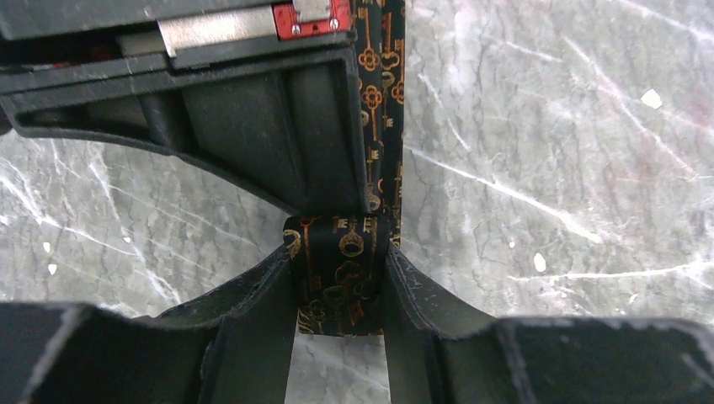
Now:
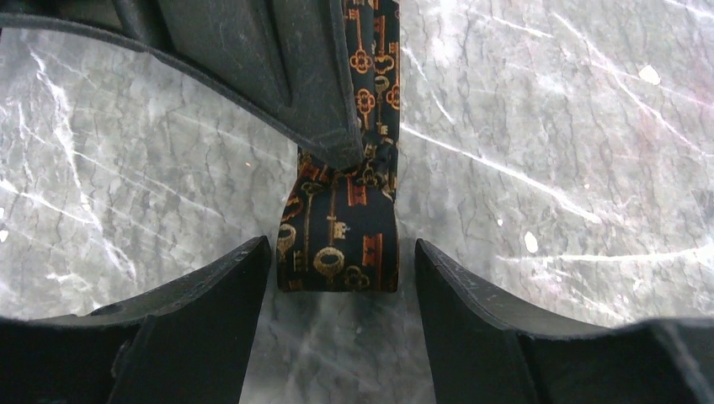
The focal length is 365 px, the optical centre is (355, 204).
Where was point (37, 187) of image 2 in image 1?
[78, 221]
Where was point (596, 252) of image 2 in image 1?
[597, 270]
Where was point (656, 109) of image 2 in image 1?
[656, 133]
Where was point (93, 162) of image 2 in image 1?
[129, 196]
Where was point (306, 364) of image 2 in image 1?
[342, 379]
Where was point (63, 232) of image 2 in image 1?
[108, 264]
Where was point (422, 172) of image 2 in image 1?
[440, 198]
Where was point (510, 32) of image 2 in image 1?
[522, 57]
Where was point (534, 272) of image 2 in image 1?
[542, 289]
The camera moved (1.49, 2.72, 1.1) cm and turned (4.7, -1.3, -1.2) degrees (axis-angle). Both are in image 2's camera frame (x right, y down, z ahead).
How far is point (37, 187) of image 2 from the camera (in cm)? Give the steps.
Match in image 1: (78, 221)
Lens distortion: small
With the camera's turn undone = (78, 221) rotated by (-4.7, 1.3, 1.2) degrees = (88, 245)
Parallax in y = 245 - 187 = 58 px
Pixels from centre = 245 - 204 = 41 px
Depth = (focal length * move down - pixels from centre * move ahead) / parallax = (365 * 2.72 - 41 * 1.1) / 58 = (992.8 - 45.1) / 58 = 947.7 / 58 = 16.3 cm
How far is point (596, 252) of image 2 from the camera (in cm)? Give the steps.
Match in image 1: (597, 270)
Lens distortion: small
With the camera's turn undone = (597, 270) rotated by (-4.7, 1.3, 1.2) degrees = (612, 308)
Parallax in y = 308 - 252 = 56 px
Pixels from centre = 308 - 204 = 104 px
Depth = (focal length * move down - pixels from centre * move ahead) / parallax = (365 * 2.72 - 104 * 1.1) / 56 = (992.8 - 114.4) / 56 = 878.4 / 56 = 15.7 cm
